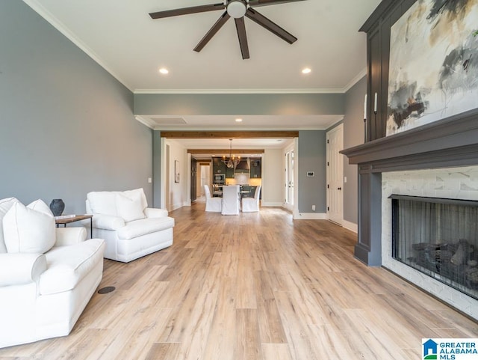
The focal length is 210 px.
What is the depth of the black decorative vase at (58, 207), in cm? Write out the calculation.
Opposite edges: (57, 198), (57, 216)
Physical span ≈ 20.9 cm
Apparent span = 216 − 198 = 18 px
Depth = focal length × physical span ÷ apparent span = 210 × 20.9 ÷ 18 = 243.8 cm
